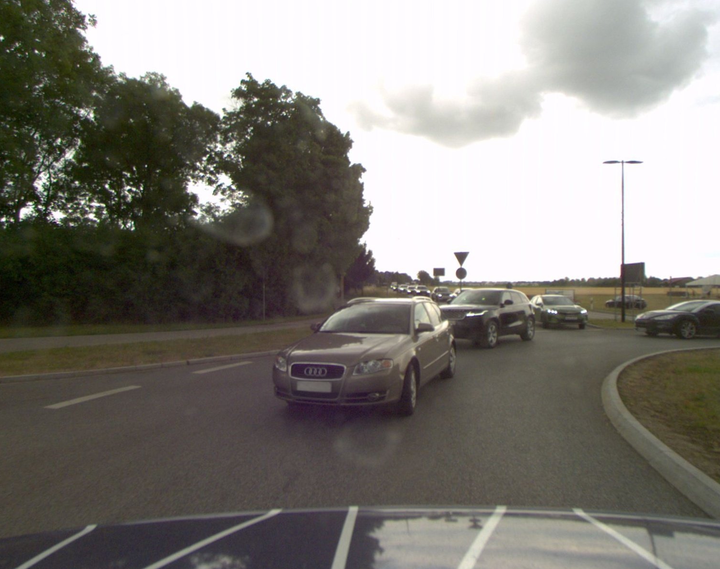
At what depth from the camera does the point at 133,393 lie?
24.4 ft

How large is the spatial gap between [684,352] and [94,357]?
1568 cm

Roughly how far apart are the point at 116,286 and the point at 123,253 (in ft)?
4.55

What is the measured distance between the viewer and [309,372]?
193 inches

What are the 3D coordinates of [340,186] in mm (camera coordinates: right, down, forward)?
(-1012, -4920, 22048)

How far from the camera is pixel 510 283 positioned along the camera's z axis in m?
37.2

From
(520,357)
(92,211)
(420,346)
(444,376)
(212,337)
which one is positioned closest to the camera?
(420,346)

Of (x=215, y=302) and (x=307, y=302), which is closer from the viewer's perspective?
(x=215, y=302)

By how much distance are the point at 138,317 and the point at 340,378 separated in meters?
16.3

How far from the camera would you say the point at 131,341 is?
14.0 metres

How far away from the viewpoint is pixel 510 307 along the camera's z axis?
12.9m

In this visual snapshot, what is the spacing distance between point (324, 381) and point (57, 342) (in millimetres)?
13000

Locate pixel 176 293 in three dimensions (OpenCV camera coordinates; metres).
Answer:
(-7.95, 0.39, 18.78)

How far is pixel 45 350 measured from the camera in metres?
12.1

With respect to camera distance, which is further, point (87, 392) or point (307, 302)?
point (307, 302)

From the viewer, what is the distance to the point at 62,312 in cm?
1688

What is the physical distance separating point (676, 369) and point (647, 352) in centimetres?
359

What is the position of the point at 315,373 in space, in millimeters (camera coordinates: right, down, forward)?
(-491, 974, 4769)

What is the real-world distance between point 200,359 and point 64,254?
37.6ft

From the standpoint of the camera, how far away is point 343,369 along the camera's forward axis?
5.17 m

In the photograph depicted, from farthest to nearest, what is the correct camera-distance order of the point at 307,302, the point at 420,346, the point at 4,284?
the point at 307,302 > the point at 4,284 > the point at 420,346

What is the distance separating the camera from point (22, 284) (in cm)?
1787

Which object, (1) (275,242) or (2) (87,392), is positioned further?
(1) (275,242)
